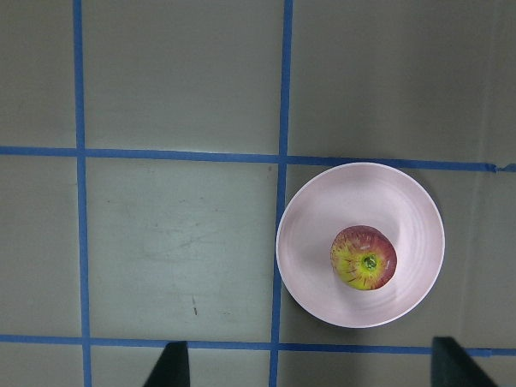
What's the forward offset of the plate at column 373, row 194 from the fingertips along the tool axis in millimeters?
326 mm.
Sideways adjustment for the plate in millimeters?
106 mm to the right.
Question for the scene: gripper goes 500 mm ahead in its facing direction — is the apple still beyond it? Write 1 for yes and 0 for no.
0
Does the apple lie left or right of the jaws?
Right.
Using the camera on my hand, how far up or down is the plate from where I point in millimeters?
38 mm up.
